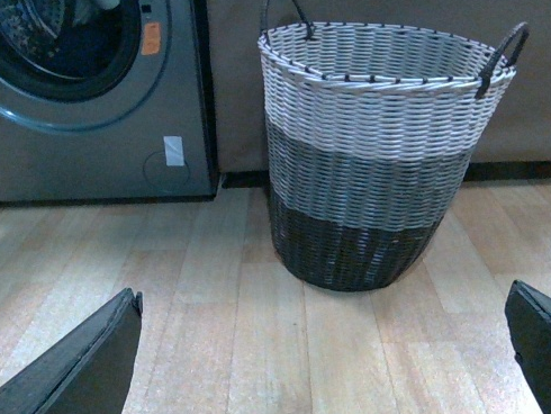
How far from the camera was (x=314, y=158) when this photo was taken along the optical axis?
28.66 inches

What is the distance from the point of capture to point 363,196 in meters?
0.732

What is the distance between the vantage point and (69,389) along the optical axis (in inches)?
3.00

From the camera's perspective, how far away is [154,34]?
87.3 cm

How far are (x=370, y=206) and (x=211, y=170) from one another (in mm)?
448

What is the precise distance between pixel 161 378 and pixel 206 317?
138mm

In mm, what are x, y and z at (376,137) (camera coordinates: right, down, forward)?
(150, -103, 664)

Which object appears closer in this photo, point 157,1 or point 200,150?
point 157,1

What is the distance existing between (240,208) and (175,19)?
0.447 metres

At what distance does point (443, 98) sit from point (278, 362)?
0.470 meters

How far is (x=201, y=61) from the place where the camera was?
3.060 feet

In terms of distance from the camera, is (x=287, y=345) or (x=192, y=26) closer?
(x=287, y=345)

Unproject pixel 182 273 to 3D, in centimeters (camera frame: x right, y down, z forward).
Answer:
(-18.5, 13.3, 89.5)

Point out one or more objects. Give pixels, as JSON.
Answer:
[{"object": "washing machine", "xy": [72, 144]}]

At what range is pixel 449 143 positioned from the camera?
0.678m

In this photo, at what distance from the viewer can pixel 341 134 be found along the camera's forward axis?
0.679 metres

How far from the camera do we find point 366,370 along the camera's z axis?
698mm

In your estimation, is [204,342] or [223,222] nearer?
[204,342]
